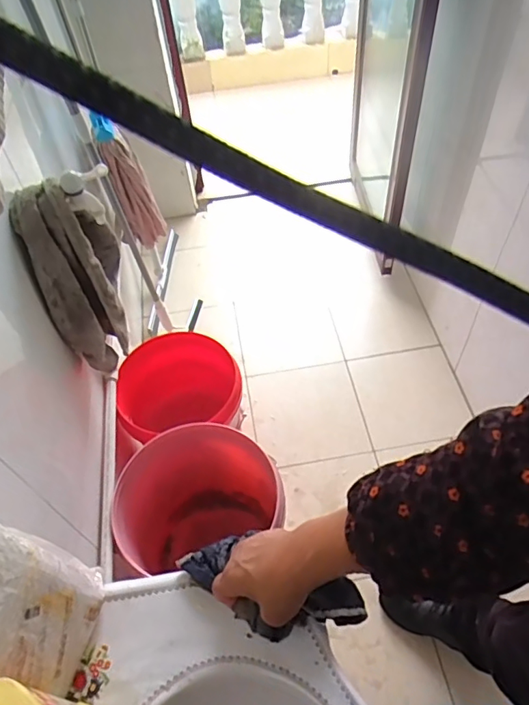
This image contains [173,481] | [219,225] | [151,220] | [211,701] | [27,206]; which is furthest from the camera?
[219,225]

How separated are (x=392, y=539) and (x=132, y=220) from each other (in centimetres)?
128.4

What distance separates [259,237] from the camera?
76.64 inches

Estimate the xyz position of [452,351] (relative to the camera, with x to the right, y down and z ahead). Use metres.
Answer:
(0.554, -0.003, 1.522)

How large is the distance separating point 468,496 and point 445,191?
1.361 m

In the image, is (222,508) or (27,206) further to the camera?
(222,508)

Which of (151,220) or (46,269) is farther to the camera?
(151,220)

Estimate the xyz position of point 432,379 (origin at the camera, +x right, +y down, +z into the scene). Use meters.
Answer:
(0.499, 0.080, 1.534)

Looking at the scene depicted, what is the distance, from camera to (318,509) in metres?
1.312

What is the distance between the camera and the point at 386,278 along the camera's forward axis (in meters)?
1.705

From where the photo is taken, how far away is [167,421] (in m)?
1.419

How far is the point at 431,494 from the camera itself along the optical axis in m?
0.365

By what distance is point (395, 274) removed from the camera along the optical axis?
1668 mm

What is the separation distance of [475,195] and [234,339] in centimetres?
89.5

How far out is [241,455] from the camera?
109.9 cm

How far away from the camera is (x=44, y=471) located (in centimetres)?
96.9

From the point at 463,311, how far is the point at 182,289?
912 mm

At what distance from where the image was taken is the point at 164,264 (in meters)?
1.786

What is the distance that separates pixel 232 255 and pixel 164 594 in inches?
59.94

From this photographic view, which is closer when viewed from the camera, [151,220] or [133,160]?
[133,160]

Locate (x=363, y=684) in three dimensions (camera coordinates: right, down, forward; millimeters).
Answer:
(202, 681, 1055)

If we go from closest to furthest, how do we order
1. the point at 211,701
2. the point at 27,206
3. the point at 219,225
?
the point at 211,701 → the point at 27,206 → the point at 219,225

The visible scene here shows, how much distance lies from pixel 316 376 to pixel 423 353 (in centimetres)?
35.0
